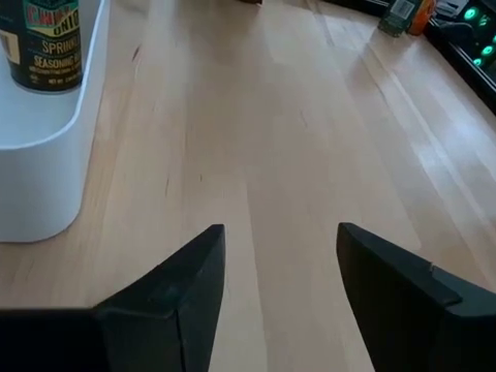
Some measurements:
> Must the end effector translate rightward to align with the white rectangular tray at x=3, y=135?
No.
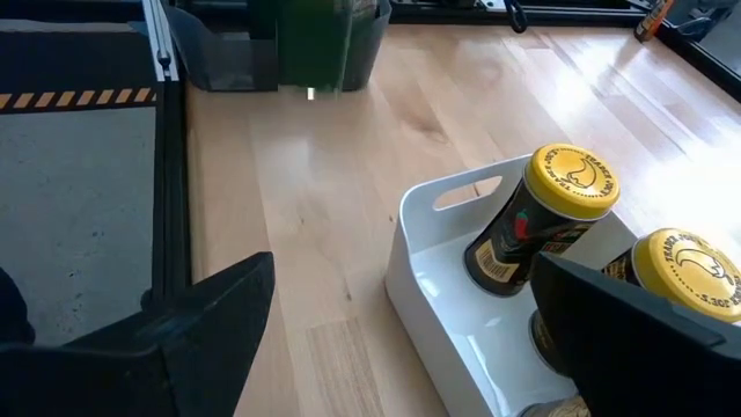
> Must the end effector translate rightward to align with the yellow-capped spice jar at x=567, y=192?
Yes.
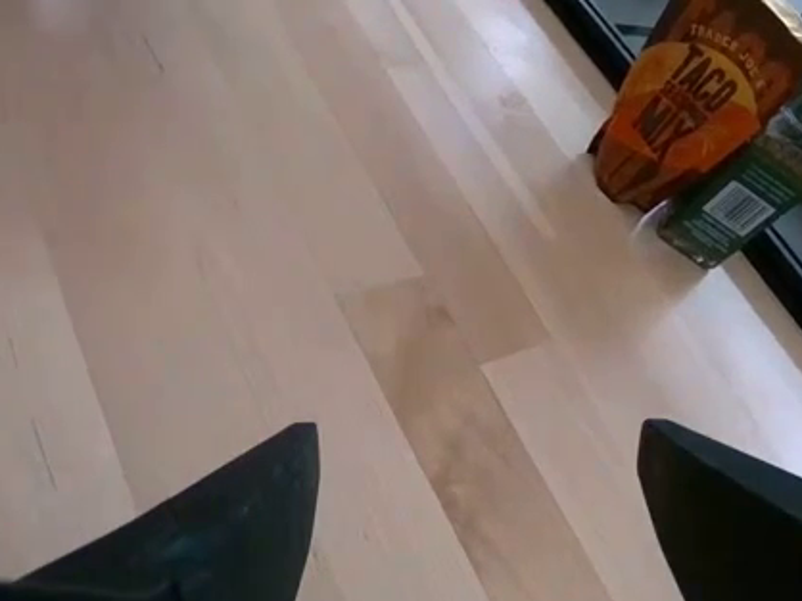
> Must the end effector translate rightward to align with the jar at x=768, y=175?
Yes.
